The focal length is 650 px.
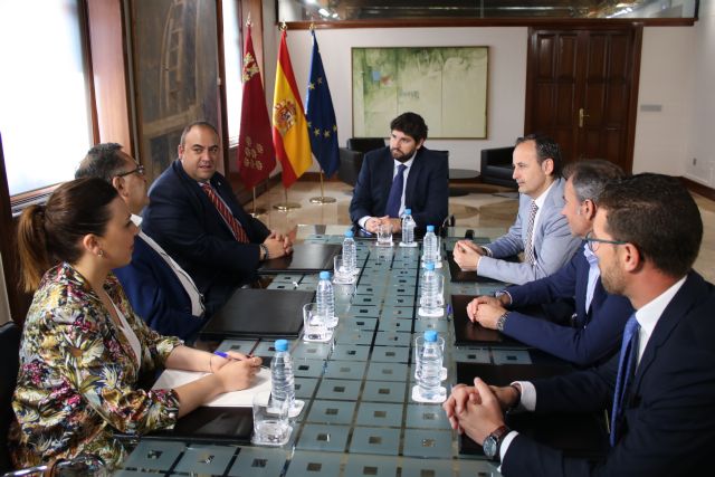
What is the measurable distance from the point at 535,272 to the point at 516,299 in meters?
0.34

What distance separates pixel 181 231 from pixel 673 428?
95.3 inches

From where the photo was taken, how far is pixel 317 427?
4.91 feet

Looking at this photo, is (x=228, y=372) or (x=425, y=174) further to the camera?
(x=425, y=174)

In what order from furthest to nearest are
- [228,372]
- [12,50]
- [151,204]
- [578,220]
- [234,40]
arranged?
[234,40], [12,50], [151,204], [578,220], [228,372]

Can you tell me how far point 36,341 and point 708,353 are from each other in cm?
143

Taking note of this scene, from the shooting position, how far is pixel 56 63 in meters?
4.30

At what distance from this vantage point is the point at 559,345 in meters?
1.87

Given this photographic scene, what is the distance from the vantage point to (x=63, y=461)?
54.2 inches

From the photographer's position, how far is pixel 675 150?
31.4ft

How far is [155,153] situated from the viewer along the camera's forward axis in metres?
5.41

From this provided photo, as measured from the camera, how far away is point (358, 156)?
8.30m

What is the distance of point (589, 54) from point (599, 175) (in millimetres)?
8073

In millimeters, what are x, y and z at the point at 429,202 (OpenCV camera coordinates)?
(452, -224, 4066)

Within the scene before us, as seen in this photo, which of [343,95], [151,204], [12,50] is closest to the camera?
[151,204]

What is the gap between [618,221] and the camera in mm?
1346

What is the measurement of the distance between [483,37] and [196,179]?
7217 mm

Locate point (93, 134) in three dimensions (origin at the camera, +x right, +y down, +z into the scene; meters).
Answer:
(-1.95, -0.77, 4.79)

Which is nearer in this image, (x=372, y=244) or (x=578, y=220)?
(x=578, y=220)

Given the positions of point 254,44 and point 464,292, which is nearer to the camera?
point 464,292

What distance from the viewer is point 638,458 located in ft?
3.99

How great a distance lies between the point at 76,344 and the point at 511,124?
8881 millimetres

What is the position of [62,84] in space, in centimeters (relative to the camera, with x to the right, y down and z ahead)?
(-199, -104, 438)
